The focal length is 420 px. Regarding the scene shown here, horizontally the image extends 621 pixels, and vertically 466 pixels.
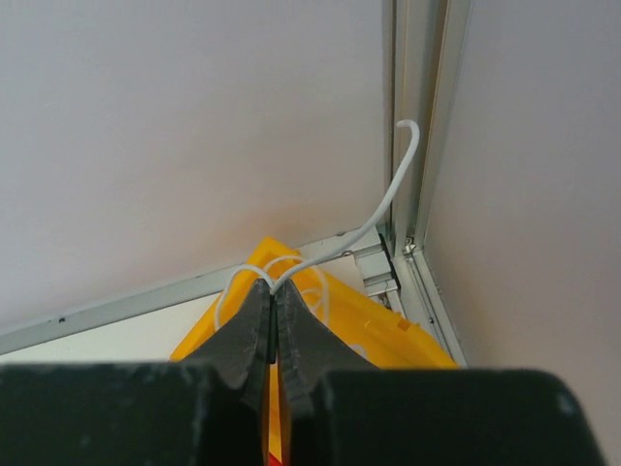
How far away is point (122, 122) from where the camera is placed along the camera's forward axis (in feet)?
0.73

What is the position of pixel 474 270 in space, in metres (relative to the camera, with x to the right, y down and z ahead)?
(0.113, 0.026, 0.300)

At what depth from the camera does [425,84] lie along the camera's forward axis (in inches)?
10.10

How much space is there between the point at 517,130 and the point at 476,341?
18.6 centimetres

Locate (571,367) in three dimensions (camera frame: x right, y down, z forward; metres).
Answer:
(0.130, 0.068, 0.218)

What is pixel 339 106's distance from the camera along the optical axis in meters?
0.26

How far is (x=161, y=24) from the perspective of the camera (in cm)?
18.3

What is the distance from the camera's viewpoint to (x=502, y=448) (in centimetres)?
3.0

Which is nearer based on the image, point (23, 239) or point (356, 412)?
point (356, 412)

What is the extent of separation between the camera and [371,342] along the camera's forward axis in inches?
11.58

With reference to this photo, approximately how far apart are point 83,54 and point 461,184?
0.23 meters

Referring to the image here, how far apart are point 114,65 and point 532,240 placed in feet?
0.73

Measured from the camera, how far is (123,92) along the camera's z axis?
0.21 meters

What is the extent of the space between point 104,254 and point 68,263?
3.1cm

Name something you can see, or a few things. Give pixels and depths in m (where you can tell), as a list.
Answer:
- white cable [363, 232]
- bin [351, 320]: 0.298 m

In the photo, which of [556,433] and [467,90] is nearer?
[556,433]

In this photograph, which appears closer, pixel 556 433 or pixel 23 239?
pixel 556 433

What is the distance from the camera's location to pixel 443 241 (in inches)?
13.70
